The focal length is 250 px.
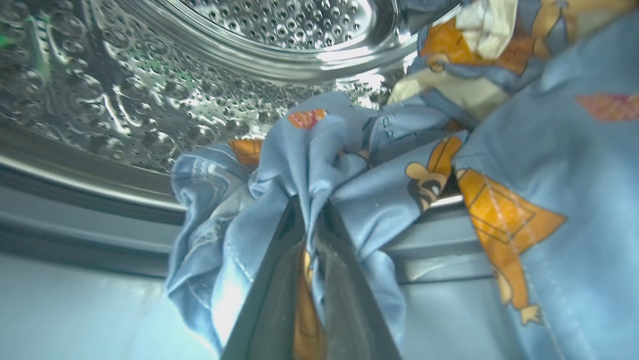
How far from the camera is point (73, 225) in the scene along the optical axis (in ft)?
0.364

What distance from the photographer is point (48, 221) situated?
0.345 ft

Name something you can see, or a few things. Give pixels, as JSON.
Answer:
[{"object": "steel drum", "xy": [150, 100]}, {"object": "clothes", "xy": [549, 150]}]
